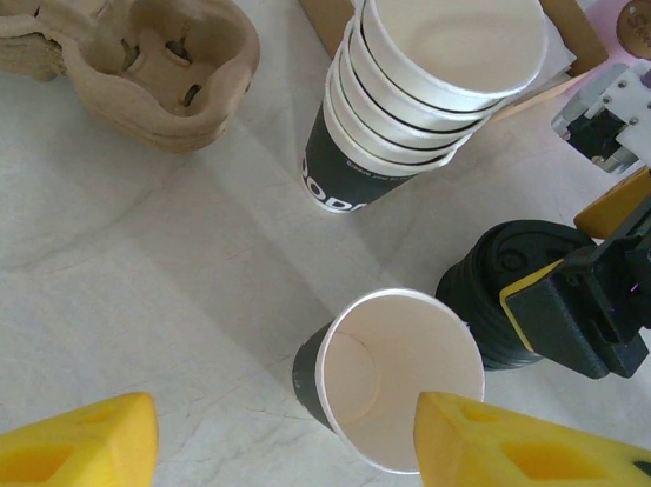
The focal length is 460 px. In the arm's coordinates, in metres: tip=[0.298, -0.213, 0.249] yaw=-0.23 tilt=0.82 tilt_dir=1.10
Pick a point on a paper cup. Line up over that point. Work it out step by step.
Paper cup: at (397, 345)
Going straight down, the gripper lands at: (196, 407)
Offset right in the image ≈ 0.122 m
Offset up in the image ≈ 0.038 m
Image right, in the arm's axes = (cos(yaw), sin(yaw)) = (cos(-0.23), sin(-0.23)) = (0.974, -0.228)
Image up, in the arm's axes = (-sin(yaw), cos(yaw)) = (0.228, 0.974)
Move = offset right · image right + offset up · image up = 0.122 · (0.974, -0.228) + 0.038 · (0.228, 0.974) = (0.127, 0.009) m
New position = tip + move = (0.298, -0.213) + (0.127, 0.009) = (0.425, -0.204) m
Distance to move = √(0.127² + 0.009²) = 0.127 m
Already lined up (within 0.02 m)? 0.127 ≥ 0.02, so no
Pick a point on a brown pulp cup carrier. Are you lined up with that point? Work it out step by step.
Brown pulp cup carrier: at (155, 51)
Going straight down, the gripper lands at: (196, 407)
Offset right in the image ≈ -0.045 m
Offset up in the image ≈ 0.237 m
Image right, in the arm's axes = (cos(yaw), sin(yaw)) = (cos(-0.23), sin(-0.23)) = (0.974, -0.228)
Image up, in the arm's axes = (-sin(yaw), cos(yaw)) = (0.228, 0.974)
Move = offset right · image right + offset up · image up = -0.045 · (0.974, -0.228) + 0.237 · (0.228, 0.974) = (0.010, 0.241) m
New position = tip + move = (0.298, -0.213) + (0.010, 0.241) = (0.308, 0.028) m
Distance to move = √(0.010² + 0.241²) = 0.241 m
Lined up (within 0.02 m)? 0.241 ≥ 0.02, so no
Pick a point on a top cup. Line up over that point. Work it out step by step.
Top cup: at (454, 29)
Going straight down, the gripper lands at: (196, 407)
Offset right in the image ≈ 0.093 m
Offset up in the image ≈ 0.164 m
Image right, in the arm's axes = (cos(yaw), sin(yaw)) = (cos(-0.23), sin(-0.23)) = (0.974, -0.228)
Image up, in the arm's axes = (-sin(yaw), cos(yaw)) = (0.228, 0.974)
Move = offset right · image right + offset up · image up = 0.093 · (0.974, -0.228) + 0.164 · (0.228, 0.974) = (0.128, 0.139) m
New position = tip + move = (0.298, -0.213) + (0.128, 0.139) = (0.426, -0.074) m
Distance to move = √(0.128² + 0.139²) = 0.189 m
Already lined up (within 0.02 m)? 0.189 ≥ 0.02, so no
